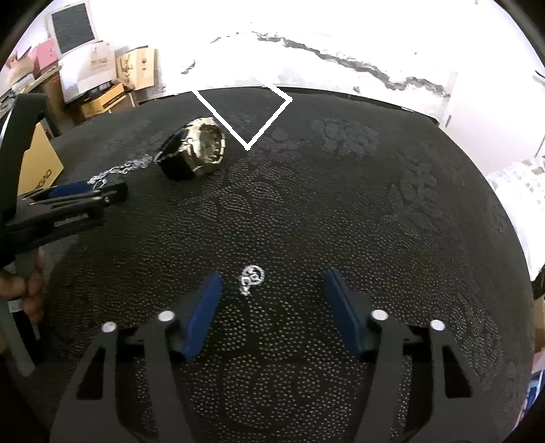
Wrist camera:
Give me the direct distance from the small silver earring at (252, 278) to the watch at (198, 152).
10.8 centimeters.
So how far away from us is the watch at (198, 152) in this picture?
15.6 centimeters.
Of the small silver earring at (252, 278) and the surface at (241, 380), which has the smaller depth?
The surface at (241, 380).
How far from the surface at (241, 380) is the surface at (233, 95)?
37.9 centimeters.
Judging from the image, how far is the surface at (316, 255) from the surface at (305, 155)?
10.9 centimeters.
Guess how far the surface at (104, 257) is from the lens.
13.0 centimeters.
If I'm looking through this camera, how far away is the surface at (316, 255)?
13.6 centimeters.
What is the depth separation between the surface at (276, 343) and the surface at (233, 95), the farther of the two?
20.3 centimeters.
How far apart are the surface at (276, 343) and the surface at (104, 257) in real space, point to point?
15.0 centimeters.
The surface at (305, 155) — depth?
19.9 centimeters.
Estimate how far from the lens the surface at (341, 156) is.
20.0 centimeters.
